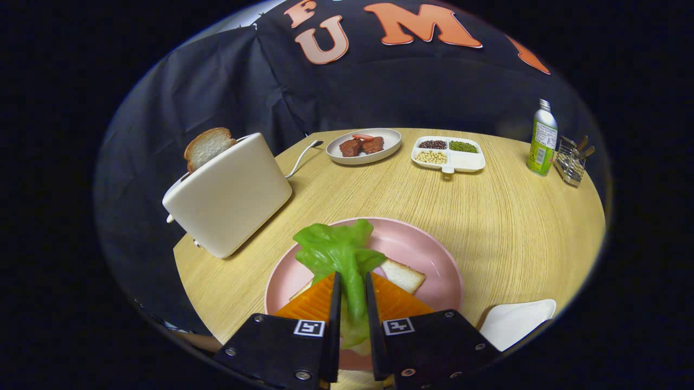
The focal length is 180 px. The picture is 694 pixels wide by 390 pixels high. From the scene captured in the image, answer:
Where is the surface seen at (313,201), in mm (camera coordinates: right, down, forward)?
(-76, -2, 345)

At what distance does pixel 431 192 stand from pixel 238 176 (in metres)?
0.322

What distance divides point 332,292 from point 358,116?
2.839 ft

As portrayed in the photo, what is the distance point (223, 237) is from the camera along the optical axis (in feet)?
0.800

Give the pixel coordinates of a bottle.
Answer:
(543, 140)

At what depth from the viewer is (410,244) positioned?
0.197 metres

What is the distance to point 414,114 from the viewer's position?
1.929 ft

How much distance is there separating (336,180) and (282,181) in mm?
117

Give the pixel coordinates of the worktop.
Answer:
(515,216)

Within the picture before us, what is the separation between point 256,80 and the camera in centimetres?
68.8

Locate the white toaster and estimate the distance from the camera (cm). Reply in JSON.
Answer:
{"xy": [230, 195], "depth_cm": 23.9}

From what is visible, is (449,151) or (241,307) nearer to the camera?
(241,307)

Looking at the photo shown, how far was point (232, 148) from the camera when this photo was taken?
0.728 ft

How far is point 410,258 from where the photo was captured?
18.6 centimetres

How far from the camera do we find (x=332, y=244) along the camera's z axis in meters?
0.164

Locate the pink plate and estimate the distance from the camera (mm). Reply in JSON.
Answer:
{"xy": [428, 254], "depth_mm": 176}

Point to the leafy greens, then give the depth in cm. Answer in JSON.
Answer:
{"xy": [340, 254], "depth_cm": 15.1}

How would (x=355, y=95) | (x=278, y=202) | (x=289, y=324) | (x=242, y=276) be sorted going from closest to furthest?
(x=289, y=324) < (x=242, y=276) < (x=278, y=202) < (x=355, y=95)

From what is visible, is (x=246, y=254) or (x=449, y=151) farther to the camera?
(x=449, y=151)

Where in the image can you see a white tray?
[515,322]

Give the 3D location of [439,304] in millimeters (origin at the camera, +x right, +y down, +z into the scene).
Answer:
(84, 113, 128)

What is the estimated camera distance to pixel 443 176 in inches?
12.01

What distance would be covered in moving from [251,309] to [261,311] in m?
0.021
